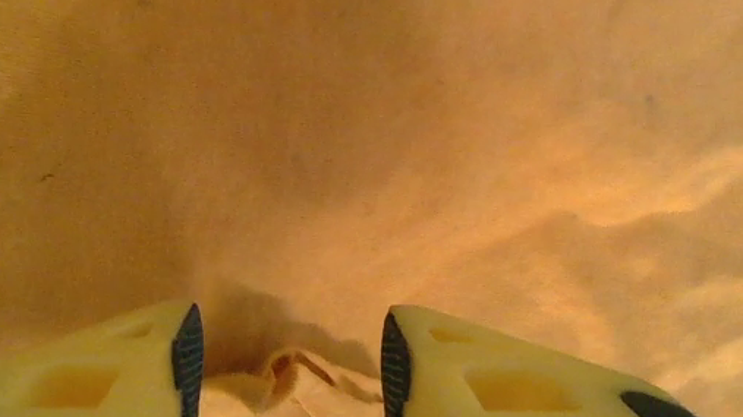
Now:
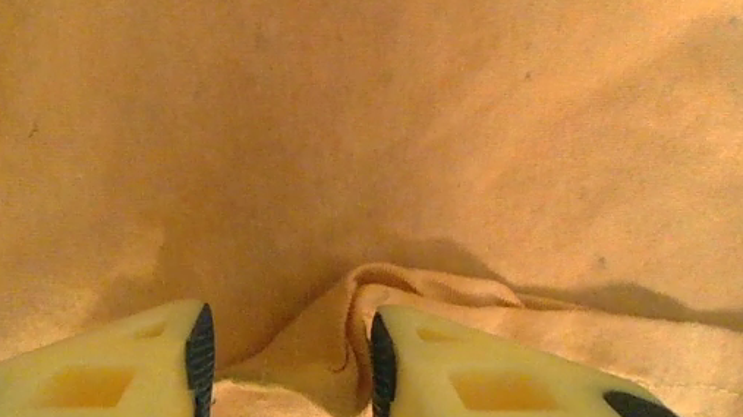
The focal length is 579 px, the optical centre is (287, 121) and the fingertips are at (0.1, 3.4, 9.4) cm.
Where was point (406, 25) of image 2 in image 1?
[394, 173]
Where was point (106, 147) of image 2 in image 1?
[110, 205]
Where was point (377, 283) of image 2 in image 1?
[304, 364]
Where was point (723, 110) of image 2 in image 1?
[552, 277]
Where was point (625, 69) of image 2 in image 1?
[508, 235]
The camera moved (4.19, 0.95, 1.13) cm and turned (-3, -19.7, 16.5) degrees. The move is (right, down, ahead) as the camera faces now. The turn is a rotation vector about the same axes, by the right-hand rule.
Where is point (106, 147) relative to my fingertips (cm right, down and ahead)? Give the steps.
In image 1: (110, 205)
Lens distortion: small
Without the rotation = (110, 205) rotated by (3, 19.7, -16.5) degrees = (337, 189)
Parallax in x = 337 - 106 = 231 px
Pixels from centre = 337 - 287 = 50 px
Depth = (focal length * move right - pixels from centre * move ahead) / parallax = (579 * 4.19 - 50 * 1.13) / 231 = (2426.01 - 56.5) / 231 = 2369.51 / 231 = 10.3 cm
Right of the camera = (x - centre x) * depth / focal length = (106 - 287) * 10.3 / 579 = -3.2 cm
Down from the camera = (y - centre y) * depth / focal length = (147 - 121) * 10.3 / 579 = 0.5 cm
Offset = (right, down, depth) - fingertips = (-3.2, 0.5, 10.3) - (0.1, 3.4, 9.4) = (-3.3, -2.9, 0.9) cm
Between the fingers? no
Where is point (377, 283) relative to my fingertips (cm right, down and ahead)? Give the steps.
In image 1: (304, 364)
Lens distortion: small
Without the rotation = (304, 364) rotated by (3, 19.7, -16.5) degrees = (580, 304)
Parallax in x = 580 - 377 = 203 px
Pixels from centre = 580 - 287 = 293 px
Depth = (focal length * move right - pixels from centre * move ahead) / parallax = (579 * 4.19 - 293 * 1.13) / 203 = (2426.01 - 331.09) / 203 = 2094.92 / 203 = 10.3 cm
Right of the camera = (x - centre x) * depth / focal length = (377 - 287) * 10.3 / 579 = 1.6 cm
Down from the camera = (y - centre y) * depth / focal length = (283 - 121) * 10.3 / 579 = 2.9 cm
Offset = (right, down, depth) - fingertips = (1.6, 2.9, 10.3) - (0.1, 3.4, 9.4) = (1.5, -0.5, 0.9) cm
Between the fingers? maybe
